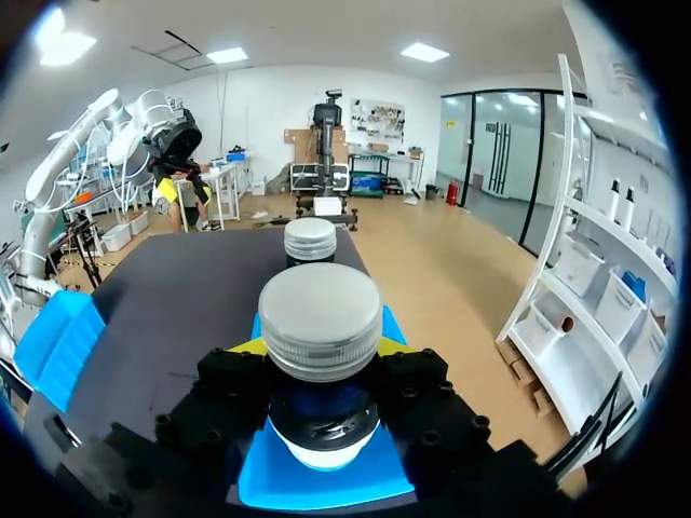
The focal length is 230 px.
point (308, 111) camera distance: 353.9 cm.
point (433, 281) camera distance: 177.9 cm.
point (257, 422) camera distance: 6.3 cm.
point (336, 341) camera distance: 6.3 cm.
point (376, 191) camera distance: 387.1 cm.
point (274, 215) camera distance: 291.5 cm.
